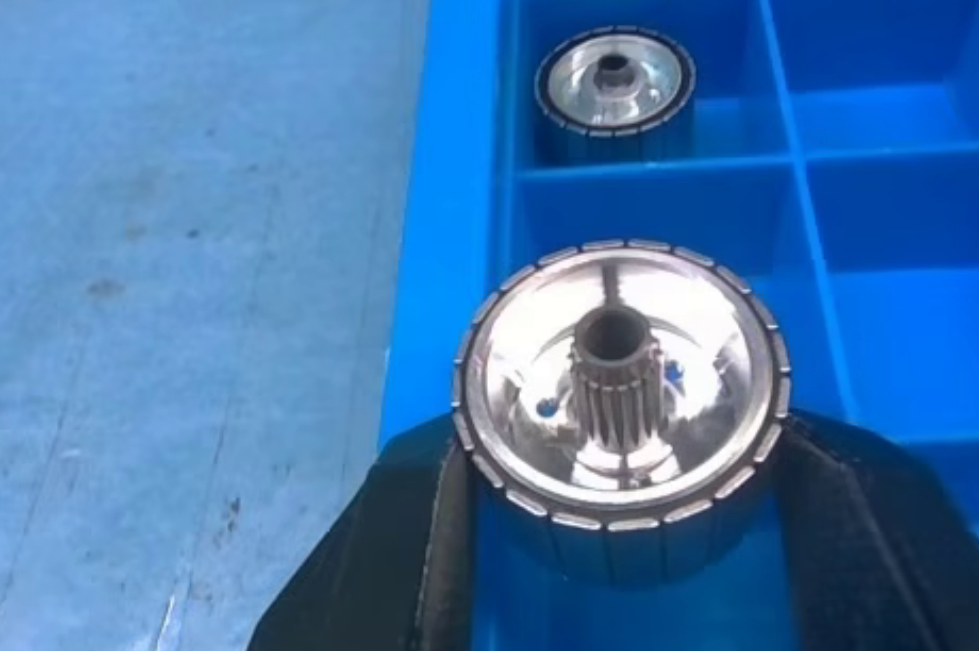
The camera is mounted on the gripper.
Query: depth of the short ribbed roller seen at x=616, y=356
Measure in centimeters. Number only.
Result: 9.8
